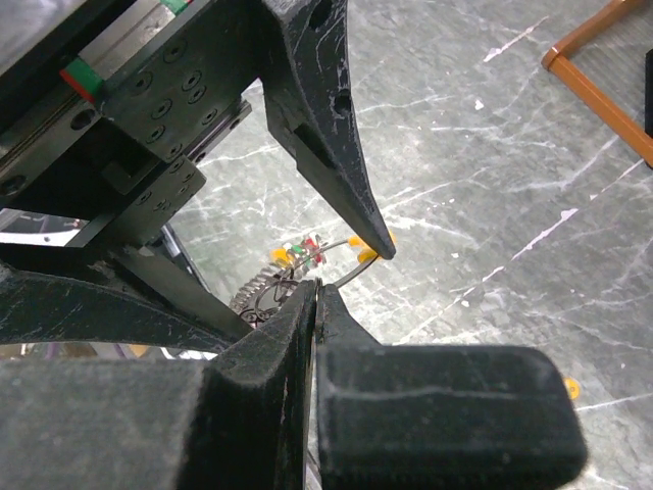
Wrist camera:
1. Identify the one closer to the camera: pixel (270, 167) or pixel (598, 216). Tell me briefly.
Depth-wise, of pixel (270, 167) and pixel (598, 216), the nearer is pixel (598, 216).
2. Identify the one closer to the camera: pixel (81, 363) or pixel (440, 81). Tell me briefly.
Depth-wise, of pixel (81, 363) and pixel (440, 81), the nearer is pixel (81, 363).
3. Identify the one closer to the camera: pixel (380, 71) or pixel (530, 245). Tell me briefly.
Depth-wise, of pixel (380, 71) and pixel (530, 245), the nearer is pixel (530, 245).
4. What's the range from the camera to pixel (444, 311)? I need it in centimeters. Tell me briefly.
From the lens, pixel (444, 311) is about 48.2 cm away.
